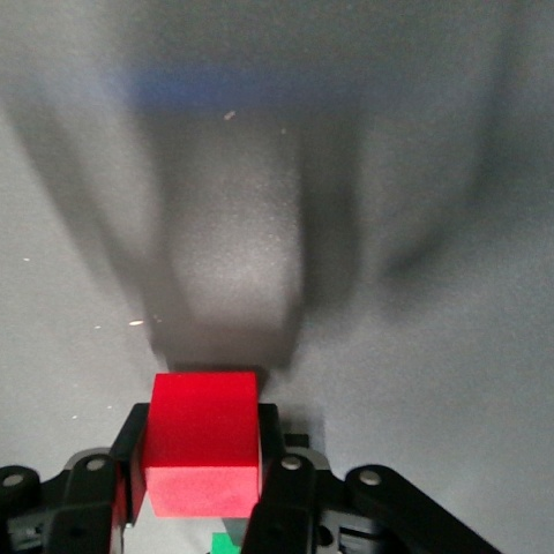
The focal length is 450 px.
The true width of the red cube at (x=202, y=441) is 34 millimeters.
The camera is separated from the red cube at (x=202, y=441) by 131 millimeters.
